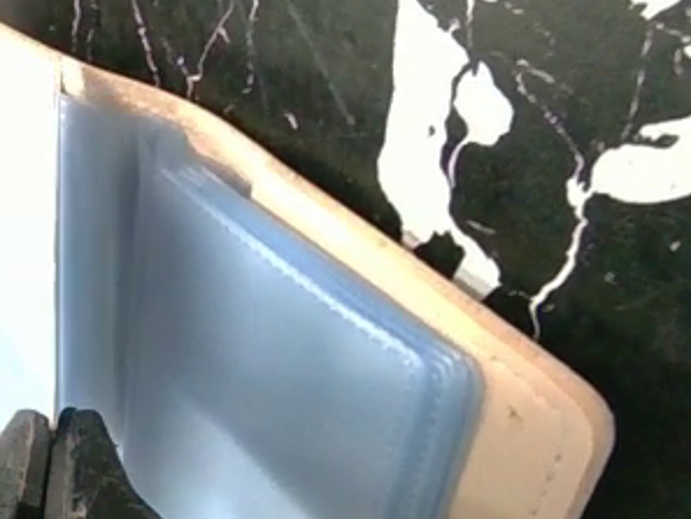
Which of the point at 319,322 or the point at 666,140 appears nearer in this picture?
the point at 666,140

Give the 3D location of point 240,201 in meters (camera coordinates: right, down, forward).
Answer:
(-0.015, -0.008, 0.144)

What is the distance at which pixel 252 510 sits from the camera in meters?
0.160

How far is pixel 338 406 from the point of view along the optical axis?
5.36 inches

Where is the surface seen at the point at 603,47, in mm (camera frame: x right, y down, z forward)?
(24, -20, 106)

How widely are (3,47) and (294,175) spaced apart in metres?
0.054

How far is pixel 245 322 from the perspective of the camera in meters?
0.146

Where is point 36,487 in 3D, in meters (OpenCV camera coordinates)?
(-0.033, 0.024, 0.103)

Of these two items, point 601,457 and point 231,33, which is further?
point 231,33

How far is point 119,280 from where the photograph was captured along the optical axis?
167 mm

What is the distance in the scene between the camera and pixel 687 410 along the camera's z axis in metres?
0.113

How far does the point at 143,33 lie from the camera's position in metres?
0.157

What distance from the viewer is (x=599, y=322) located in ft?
0.383

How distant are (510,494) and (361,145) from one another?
0.046m

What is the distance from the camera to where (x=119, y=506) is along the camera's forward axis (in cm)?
9.7

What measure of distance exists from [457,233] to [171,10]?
5.7 centimetres

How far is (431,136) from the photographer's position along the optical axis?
12.4 cm
